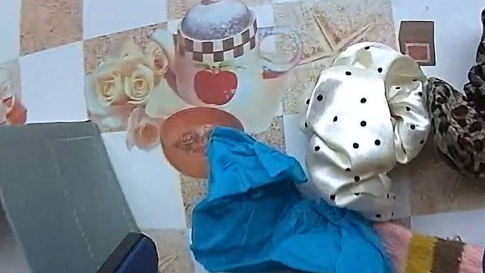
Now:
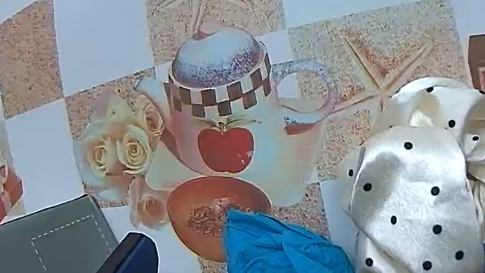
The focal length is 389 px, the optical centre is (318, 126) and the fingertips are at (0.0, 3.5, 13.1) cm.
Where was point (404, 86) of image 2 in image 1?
[350, 47]
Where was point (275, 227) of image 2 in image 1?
[248, 140]
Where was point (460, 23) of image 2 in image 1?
[395, 11]
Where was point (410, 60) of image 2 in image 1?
[356, 33]
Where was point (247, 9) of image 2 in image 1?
out of view
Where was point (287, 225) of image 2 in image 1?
[257, 141]
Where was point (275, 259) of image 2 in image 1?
[246, 162]
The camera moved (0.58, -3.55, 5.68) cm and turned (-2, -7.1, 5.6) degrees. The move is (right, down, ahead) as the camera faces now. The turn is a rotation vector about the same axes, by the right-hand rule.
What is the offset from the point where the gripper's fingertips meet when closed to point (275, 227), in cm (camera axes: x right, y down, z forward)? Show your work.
Same point in image 1: (248, 140)
Lens distortion: small
With the camera's turn undone = (248, 140) rotated by (2, 7.1, -5.6) degrees = (298, 131)
Disparity in y = 131 - 227 = -96 px
Pixels from centre = 131 - 126 = 5 px
Depth = (focal length · move down - pixels from centre · move ahead) / disparity = (389 · (-3.55) - 5 · 5.68) / (-96) = (-1380.95 - 28.4) / (-96) = -1409.35 / (-96) = 14.7 cm
Right of the camera = (x - centre x) · depth / focal length = (275 - 318) · 14.7 / 389 = -1.6 cm
Down from the camera = (y - centre y) · depth / focal length = (227 - 126) · 14.7 / 389 = 3.8 cm
From the fingertips = (right, down, depth) - fingertips = (-1.6, 3.8, 14.7) - (0.0, 3.5, 13.1) = (-1.6, 0.3, 1.6) cm
If I closed now, would that point be between the fingertips? maybe
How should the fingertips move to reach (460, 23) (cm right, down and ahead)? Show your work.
Same point in image 1: (395, 11)
Lens distortion: large, but it has little effect on this depth
With the camera's turn undone = (395, 11) rotated by (2, 7.1, -5.6) degrees = (435, -18)
Disparity in y = -18 - 23 = -41 px
Pixels from centre = -18 - 126 = -144 px
Depth = (focal length · move down - pixels from centre · move ahead) / disparity = (389 · (-3.55) - (-144) · 5.68) / (-41) = (-1380.95 - (-817.92)) / (-41) = -563.03 / (-41) = 13.7 cm
Right of the camera ≈ 5.4 cm
Down from the camera ≈ -3.9 cm
From the fingertips = (right, down, depth) - fingertips = (5.4, -3.9, 13.7) - (0.0, 3.5, 13.1) = (5.4, -7.4, 0.6) cm
If I closed now, would that point be between the fingertips? no
